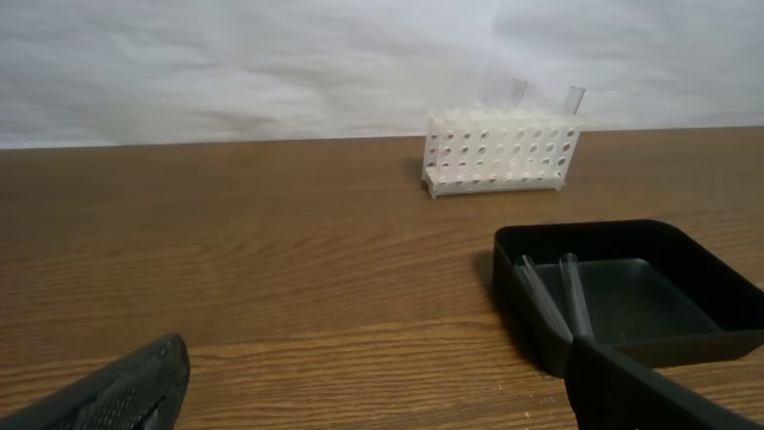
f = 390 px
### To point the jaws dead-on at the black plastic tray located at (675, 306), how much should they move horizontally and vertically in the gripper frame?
right: 25.7 centimetres, down: 14.4 centimetres

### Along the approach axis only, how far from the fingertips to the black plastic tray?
20.1 centimetres

